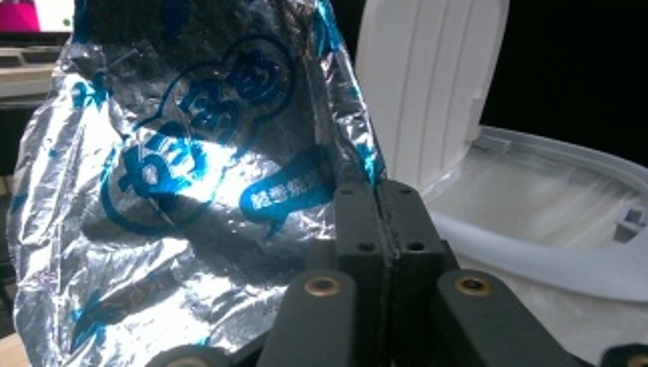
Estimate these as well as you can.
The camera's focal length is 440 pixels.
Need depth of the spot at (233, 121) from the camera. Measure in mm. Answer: about 142 mm
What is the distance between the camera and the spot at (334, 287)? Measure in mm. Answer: about 72 mm
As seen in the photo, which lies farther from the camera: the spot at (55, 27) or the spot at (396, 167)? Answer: the spot at (55, 27)
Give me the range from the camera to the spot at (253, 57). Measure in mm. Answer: about 142 mm
